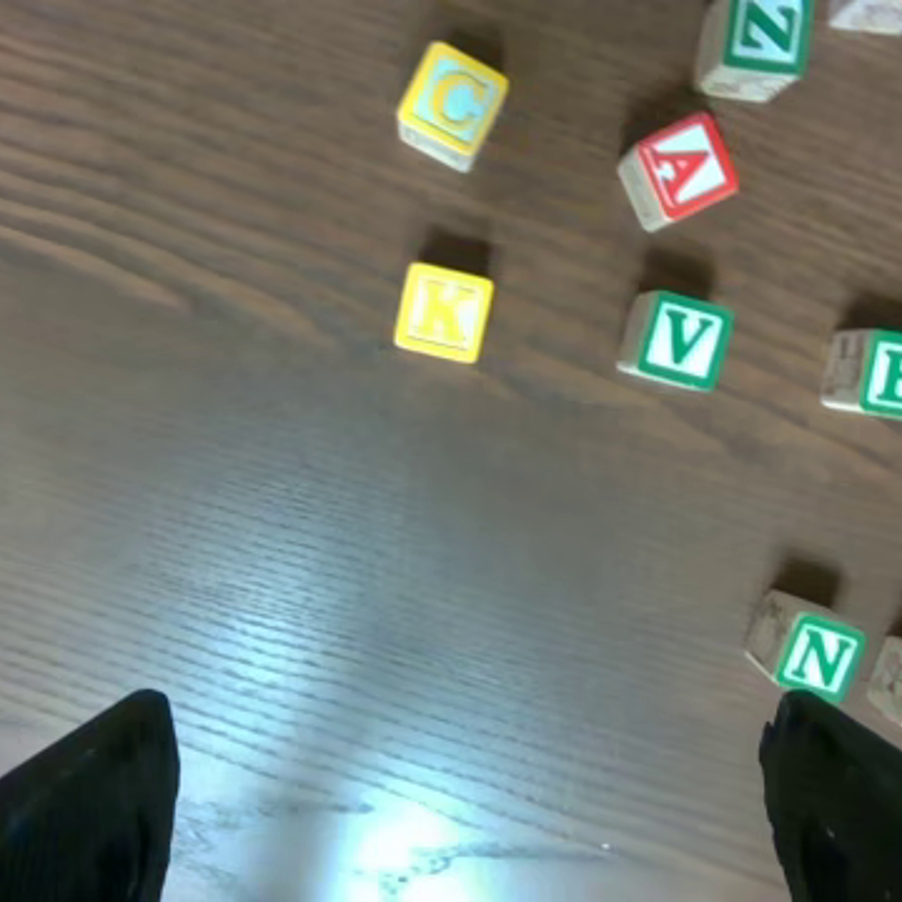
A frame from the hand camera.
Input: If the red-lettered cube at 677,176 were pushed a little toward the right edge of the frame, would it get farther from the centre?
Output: Yes
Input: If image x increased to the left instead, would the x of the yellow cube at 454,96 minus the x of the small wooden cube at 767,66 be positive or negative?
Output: Positive
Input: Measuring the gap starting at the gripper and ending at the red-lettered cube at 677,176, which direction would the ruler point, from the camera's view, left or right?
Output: Right
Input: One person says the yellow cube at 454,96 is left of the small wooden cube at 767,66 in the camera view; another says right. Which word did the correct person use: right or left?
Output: Left
